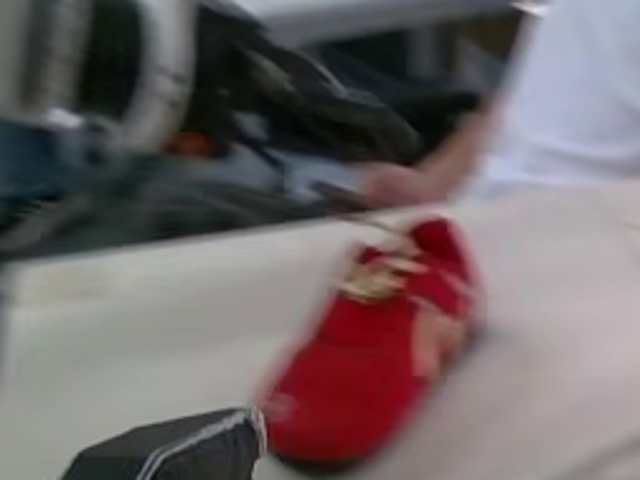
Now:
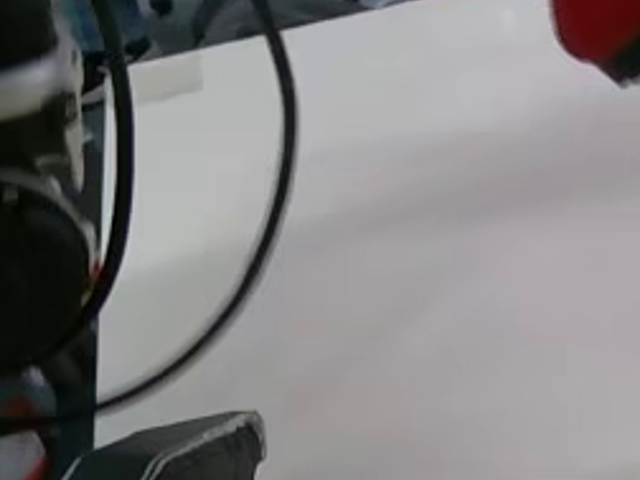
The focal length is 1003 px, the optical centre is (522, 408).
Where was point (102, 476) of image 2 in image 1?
on the gripper
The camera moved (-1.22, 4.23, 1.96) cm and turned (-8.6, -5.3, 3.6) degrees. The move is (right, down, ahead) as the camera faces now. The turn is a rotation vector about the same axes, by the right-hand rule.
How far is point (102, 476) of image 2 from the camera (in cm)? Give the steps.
Match in image 1: it moves with the camera, so can't triangulate
Depth ≈ 7.5 cm
